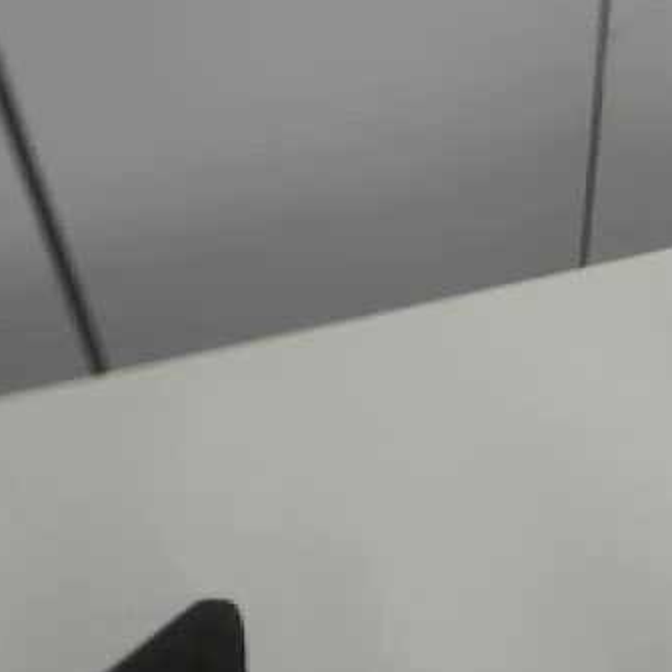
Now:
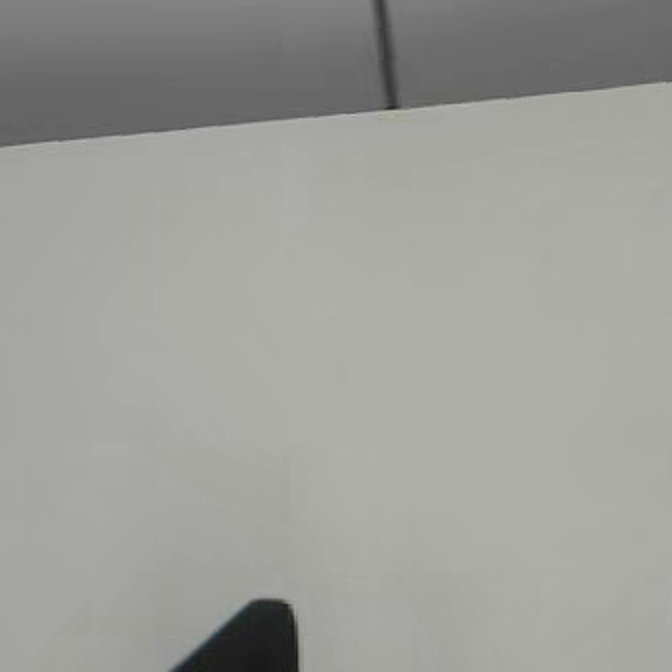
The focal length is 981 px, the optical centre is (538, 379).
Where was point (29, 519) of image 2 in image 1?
out of view
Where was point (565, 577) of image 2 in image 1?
out of view
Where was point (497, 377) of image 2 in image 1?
out of view
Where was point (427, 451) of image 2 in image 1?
out of view
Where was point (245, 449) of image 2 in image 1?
out of view
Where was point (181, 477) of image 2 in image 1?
out of view
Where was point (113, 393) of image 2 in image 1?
out of view
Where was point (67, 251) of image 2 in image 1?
out of view
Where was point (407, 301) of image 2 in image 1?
out of view
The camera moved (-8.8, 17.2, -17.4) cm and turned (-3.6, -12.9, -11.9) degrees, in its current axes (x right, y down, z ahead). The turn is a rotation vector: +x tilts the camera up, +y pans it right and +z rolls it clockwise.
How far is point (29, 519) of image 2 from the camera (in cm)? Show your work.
Same point in image 1: out of view, so can't triangulate
Depth ≈ 39.9 cm
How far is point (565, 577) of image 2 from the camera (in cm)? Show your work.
Same point in image 1: out of view, so can't triangulate
Depth ≈ 38.8 cm
